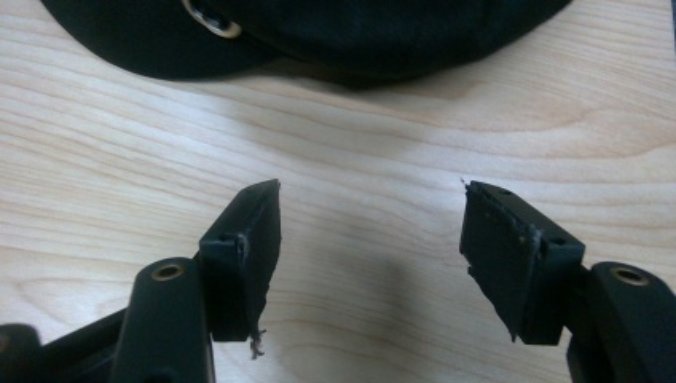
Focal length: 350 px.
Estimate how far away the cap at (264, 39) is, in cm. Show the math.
Physical size: about 18.7 cm
Opposite edges: (77, 39), (515, 39)
Size in the image = 515 - 77 = 438 px
Depth = focal length * physical size / size in the image = 350 * 18.7 / 438 = 14.9 cm
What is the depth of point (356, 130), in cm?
15.4
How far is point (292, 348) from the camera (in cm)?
12.7
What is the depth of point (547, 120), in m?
0.16
